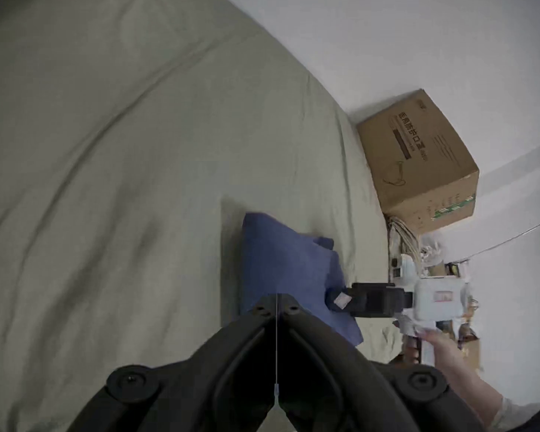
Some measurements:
How far is pixel (x=453, y=252) from where the picture was taken?
A. 315.9 cm B. 769.7 cm C. 493.1 cm D. 202.4 cm
D.
How much distance separates the camera from pixel (x=122, y=211)?
A. 7.4 cm B. 14.4 cm C. 28.2 cm D. 55.3 cm
B.
how far is it pixel (x=122, y=211) to pixel (x=179, y=119)
A. 13.2 cm B. 61.4 cm C. 36.8 cm D. 22.0 cm
A.
How far into the scene is pixel (x=362, y=334), counting from the camera?
A. 63.3 cm B. 109.6 cm C. 36.5 cm
C.
